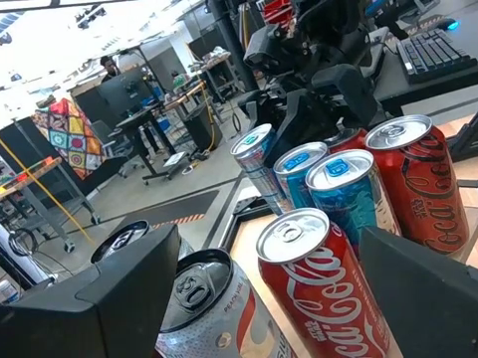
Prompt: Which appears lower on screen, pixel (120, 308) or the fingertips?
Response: pixel (120, 308)

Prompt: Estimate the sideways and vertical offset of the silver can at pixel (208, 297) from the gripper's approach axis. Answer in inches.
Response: left: 1.0 inches, down: 1.9 inches

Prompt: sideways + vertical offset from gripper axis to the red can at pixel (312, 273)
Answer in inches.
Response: right: 1.3 inches, down: 2.5 inches

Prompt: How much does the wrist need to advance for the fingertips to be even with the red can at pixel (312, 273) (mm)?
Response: 68 millimeters

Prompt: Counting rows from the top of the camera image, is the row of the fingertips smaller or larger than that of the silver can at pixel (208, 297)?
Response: smaller

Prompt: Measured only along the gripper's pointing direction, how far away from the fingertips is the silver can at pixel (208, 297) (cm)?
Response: 2.9 centimeters

